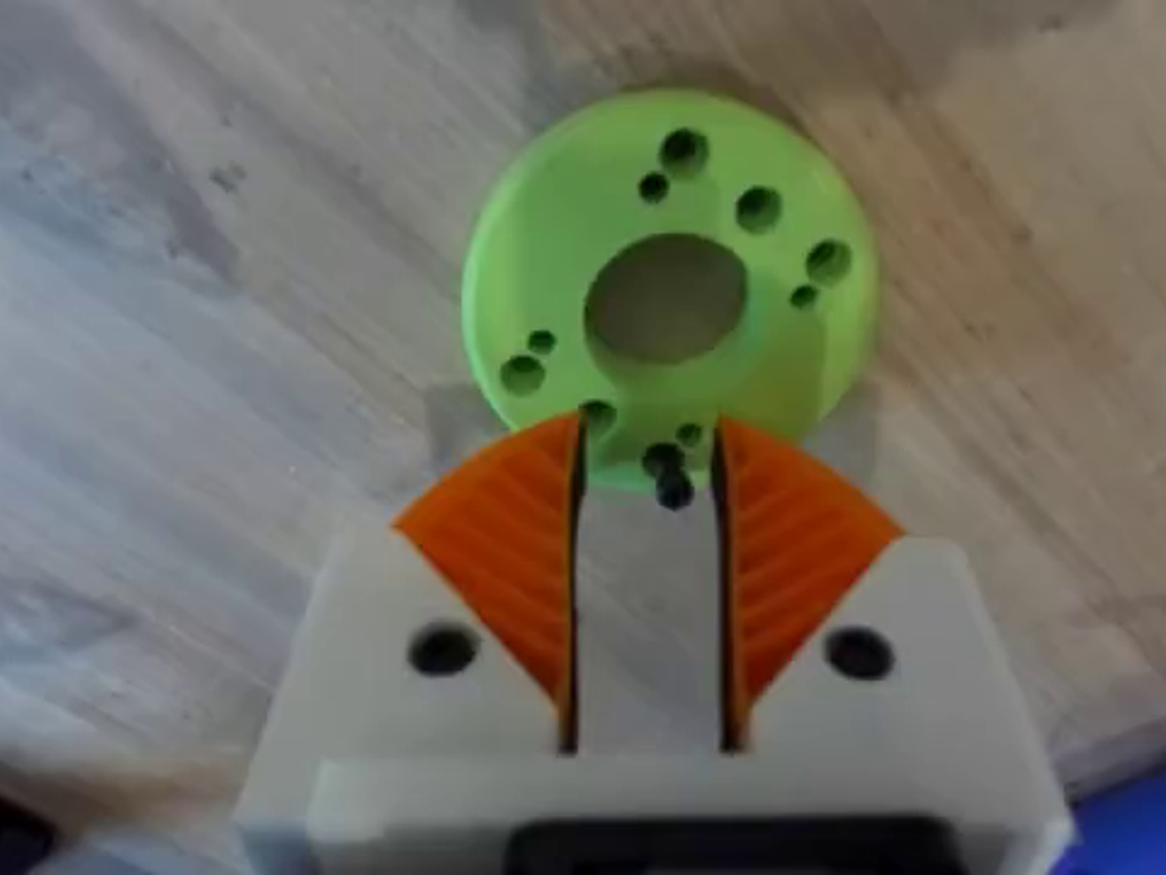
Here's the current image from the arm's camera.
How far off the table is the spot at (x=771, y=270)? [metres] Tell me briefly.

Relative to the table, the height of the spot at (x=771, y=270) is 0.018 meters.

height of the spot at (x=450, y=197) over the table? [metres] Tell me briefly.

Relative to the table, the height of the spot at (x=450, y=197) is 0.000 meters.

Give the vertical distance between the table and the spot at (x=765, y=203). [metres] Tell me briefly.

Measured up from the table, the spot at (x=765, y=203) is at 0.015 meters.

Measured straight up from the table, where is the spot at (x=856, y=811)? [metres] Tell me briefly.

Measured up from the table, the spot at (x=856, y=811) is at 0.137 meters.

